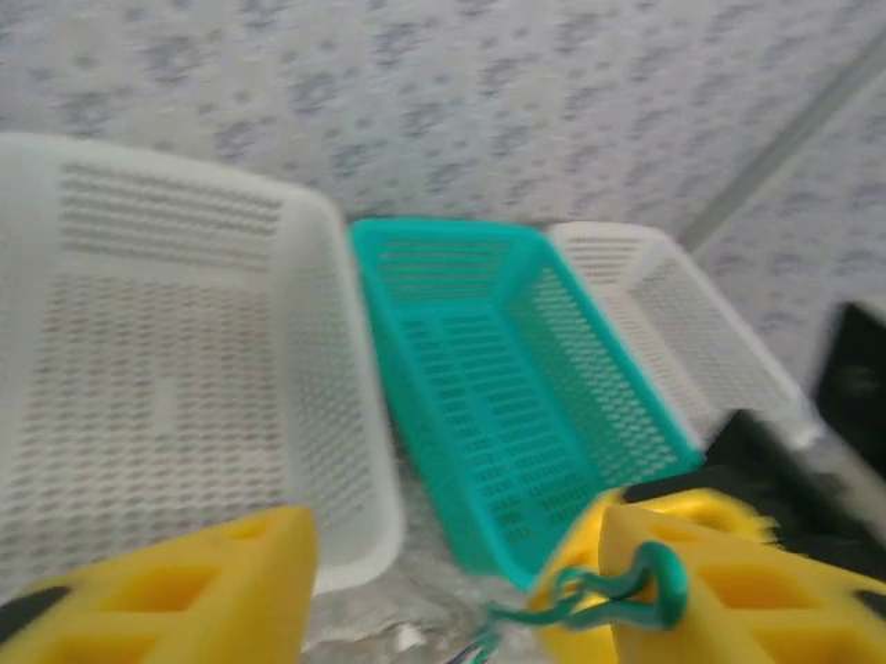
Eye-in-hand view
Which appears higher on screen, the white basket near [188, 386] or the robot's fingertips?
The white basket near [188, 386].

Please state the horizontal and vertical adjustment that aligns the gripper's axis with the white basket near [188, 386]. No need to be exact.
215 mm to the left, 155 mm down.

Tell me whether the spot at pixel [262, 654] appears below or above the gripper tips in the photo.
Below.

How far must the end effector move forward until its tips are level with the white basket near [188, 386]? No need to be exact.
303 mm.

